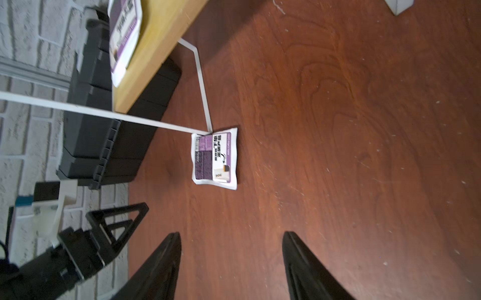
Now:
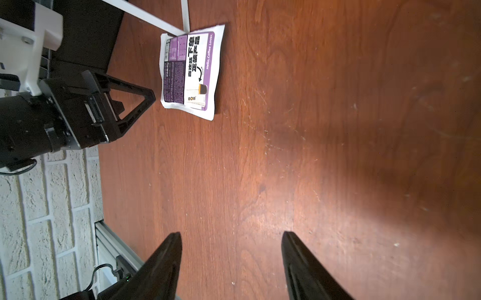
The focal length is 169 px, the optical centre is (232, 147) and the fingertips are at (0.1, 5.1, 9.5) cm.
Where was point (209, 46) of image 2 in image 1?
[228, 141]
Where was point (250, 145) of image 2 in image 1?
[267, 204]
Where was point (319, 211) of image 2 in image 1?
[328, 248]
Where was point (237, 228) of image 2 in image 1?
[268, 280]
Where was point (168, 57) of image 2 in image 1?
[198, 148]
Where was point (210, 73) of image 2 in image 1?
[230, 157]
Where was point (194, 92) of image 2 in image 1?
[220, 170]
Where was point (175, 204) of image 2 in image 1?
[209, 269]
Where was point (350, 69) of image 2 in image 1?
[318, 148]
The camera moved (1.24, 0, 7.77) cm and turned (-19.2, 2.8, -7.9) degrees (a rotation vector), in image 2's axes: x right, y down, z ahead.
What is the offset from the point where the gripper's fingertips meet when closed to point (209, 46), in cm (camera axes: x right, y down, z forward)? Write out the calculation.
Match in image 1: (228, 141)
Lens distortion: small, but non-square pixels can throw off triangulation
Depth by eye ≈ 18.6 cm
Right of the camera ≈ -2.6 cm
Down from the camera ≈ -10.3 cm
From the fingertips = (right, down, depth) - fingertips = (-2.6, -10.3, 18.6) - (0.1, 5.1, 9.5) = (-2.7, -15.4, 9.1) cm
If I closed now, would that point be between the fingertips? no
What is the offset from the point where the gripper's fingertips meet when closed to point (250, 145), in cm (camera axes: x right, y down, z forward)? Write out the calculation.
Match in image 1: (267, 204)
Lens distortion: small
Without the rotation = (267, 204) rotated by (19.2, -2.8, 7.9) degrees = (253, 149)
Disparity in y = 149 - 145 = 4 px, too small to triangulate
Depth by eye ≈ 17.5 cm
Right of the camera = (x - centre x) * depth / focal length = (250 - 232) * 17.5 / 169 = 1.9 cm
Down from the camera = (y - centre y) * depth / focal length = (145 - 147) * 17.5 / 169 = -0.2 cm
From the fingertips = (right, down, depth) - fingertips = (1.9, -0.2, 17.5) - (0.1, 5.1, 9.5) = (1.8, -5.3, 8.0) cm
If I closed now, would that point be between the fingertips? no
